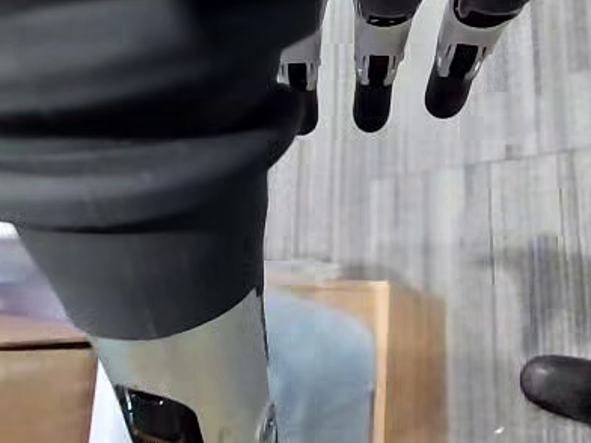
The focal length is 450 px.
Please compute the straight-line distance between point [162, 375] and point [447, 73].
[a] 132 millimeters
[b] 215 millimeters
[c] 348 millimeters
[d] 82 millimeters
a
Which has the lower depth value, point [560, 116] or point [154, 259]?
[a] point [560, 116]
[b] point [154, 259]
b
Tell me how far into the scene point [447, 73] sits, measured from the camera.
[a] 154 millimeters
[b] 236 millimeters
a
